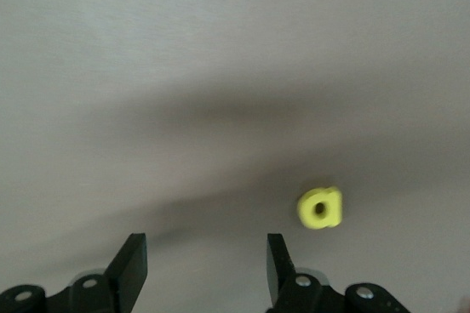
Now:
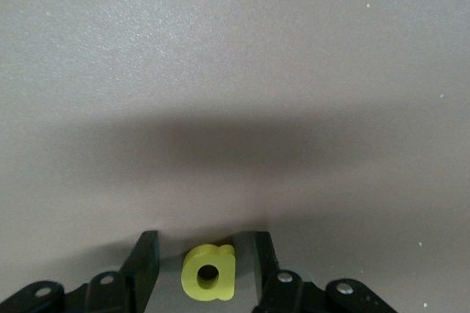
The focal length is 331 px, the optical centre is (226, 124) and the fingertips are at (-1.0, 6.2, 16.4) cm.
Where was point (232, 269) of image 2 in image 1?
[337, 203]
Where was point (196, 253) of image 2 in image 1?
[310, 195]
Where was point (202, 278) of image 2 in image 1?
[316, 212]
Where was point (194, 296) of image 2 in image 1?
[311, 226]
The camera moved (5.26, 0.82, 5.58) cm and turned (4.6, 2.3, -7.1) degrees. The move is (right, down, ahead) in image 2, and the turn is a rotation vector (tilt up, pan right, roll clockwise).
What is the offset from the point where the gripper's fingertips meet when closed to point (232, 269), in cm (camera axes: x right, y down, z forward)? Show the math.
In image 1: (337, 203)
Lens distortion: small
Corrected for the turn = (337, 203) rotated by (-4.6, -2.3, 7.1) degrees = (313, 243)
Disparity in x = 313 − 232 = 81 px
Pixels from centre = 313 − 226 = 87 px
Depth = (focal length × move right − pixels from centre × move ahead) ÷ disparity = (331 × 5.26 − 87 × 5.58) ÷ 81 = (1741.06 − 485.46) ÷ 81 = 1255.6 ÷ 81 = 15.5 cm
Right of the camera = (x − centre x) × depth ÷ focal length = (232 − 226) × 15.5 ÷ 331 = 0.3 cm
Down from the camera = (y − centre y) × depth ÷ focal length = (269 − 124) × 15.5 ÷ 331 = 6.8 cm
From the fingertips = (right, down, depth) − fingertips = (0.3, 6.8, 15.5) − (-1.0, 6.2, 16.4) = (1.3, 0.6, -0.9) cm
Between the fingers? yes
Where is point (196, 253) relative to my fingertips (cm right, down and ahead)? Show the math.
In image 1: (310, 195)
Lens distortion: small
Corrected for the turn = (310, 195) rotated by (-4.6, -2.3, 7.1) degrees = (287, 232)
Disparity in x = 287 − 196 = 91 px
Pixels from centre = 287 − 226 = 61 px
Depth = (focal length × move right − pixels from centre × move ahead) ÷ disparity = (331 × 5.26 − 61 × 5.58) ÷ 91 = (1741.06 − 340.38) ÷ 91 = 1400.68 ÷ 91 = 15.4 cm
Right of the camera = (x − centre x) × depth ÷ focal length = (196 − 226) × 15.4 ÷ 331 = -1.4 cm
Down from the camera = (y − centre y) × depth ÷ focal length = (253 − 124) × 15.4 ÷ 331 = 6.0 cm
From the fingertips = (right, down, depth) − fingertips = (-1.4, 6.0, 15.4) − (-1.0, 6.2, 16.4) = (-0.4, -0.2, -1.0) cm
Between the fingers? yes
